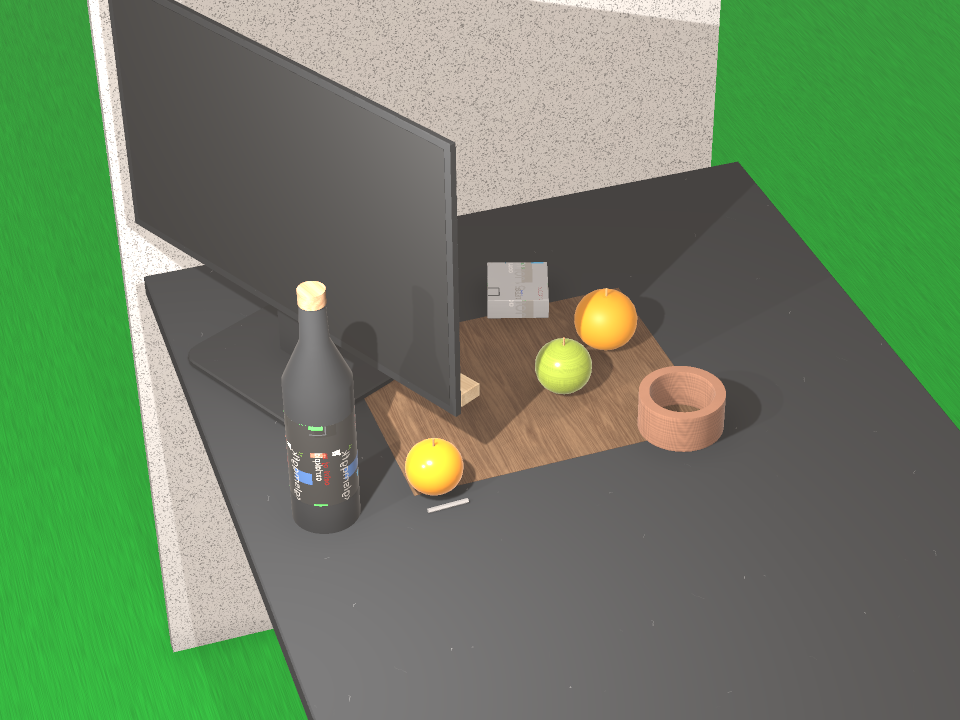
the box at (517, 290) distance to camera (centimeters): 276
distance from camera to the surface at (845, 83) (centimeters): 474
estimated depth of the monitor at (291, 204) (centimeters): 252
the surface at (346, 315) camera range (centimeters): 254
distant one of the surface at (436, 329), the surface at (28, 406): surface at (28, 406)
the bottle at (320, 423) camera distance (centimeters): 234
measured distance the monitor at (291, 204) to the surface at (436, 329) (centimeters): 24
